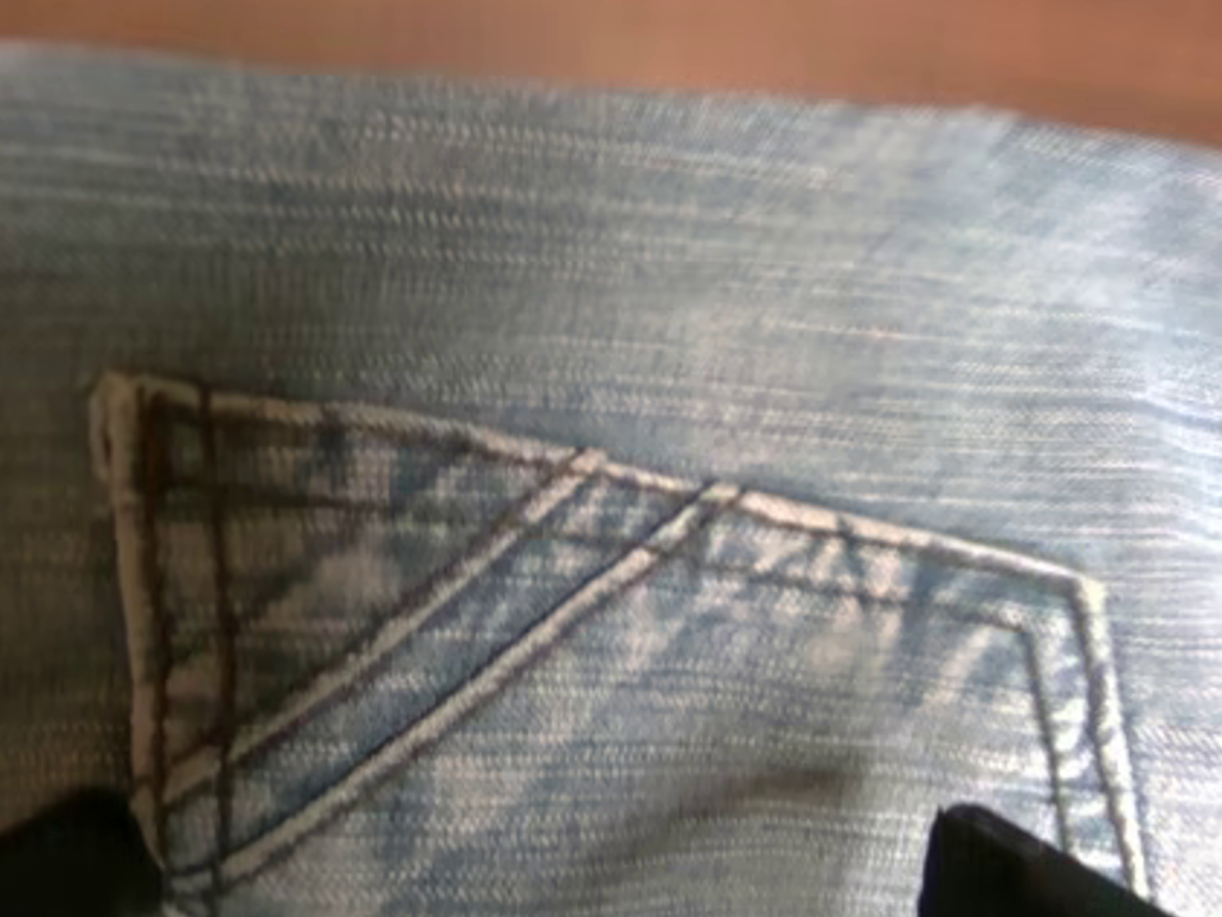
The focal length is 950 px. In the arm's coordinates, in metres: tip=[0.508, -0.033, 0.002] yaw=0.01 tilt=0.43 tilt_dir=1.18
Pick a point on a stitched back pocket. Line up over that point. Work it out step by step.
Stitched back pocket: at (576, 703)
Spot straight below the gripper: (503, 797)
Gap right in the image ~ 0.009 m
Gap up in the image ~ 0.010 m
Image right, in the arm's axes = (cos(yaw), sin(yaw)) = (cos(0.01), sin(0.01)) = (1.000, 0.010)
Image up, in the arm's axes = (-sin(yaw), cos(yaw)) = (-0.010, 1.000)
Move = gap right * image right + gap up * image up = 0.009 * (1.000, 0.010) + 0.010 * (-0.010, 1.000) = (0.009, 0.010) m
Target = tip + move = (0.508, -0.033) + (0.009, 0.010) = (0.517, -0.023) m
Distance to move = sqrt(0.009**2 + 0.010**2) = 0.013 m
Lined up before the move (within 0.02 m)? 0.013 < 0.02, so yes
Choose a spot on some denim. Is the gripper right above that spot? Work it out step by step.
Denim: at (814, 465)
Spot straight below the gripper: (503, 797)
Gap right in the image ~ 0.037 m
Gap up in the image ~ 0.038 m
Image right, in the arm's axes = (cos(yaw), sin(yaw)) = (cos(0.01), sin(0.01)) = (1.000, 0.010)
Image up, in the arm's axes = (-sin(yaw), cos(yaw)) = (-0.010, 1.000)
Move = gap right * image right + gap up * image up = 0.037 * (1.000, 0.010) + 0.038 * (-0.010, 1.000) = (0.037, 0.038) m
Target = tip + move = (0.508, -0.033) + (0.037, 0.038) = (0.545, 0.005) m
Distance to move = sqrt(0.037**2 + 0.038**2) = 0.053 m
Lined up (within 0.02 m)? 0.053 >= 0.02, so no
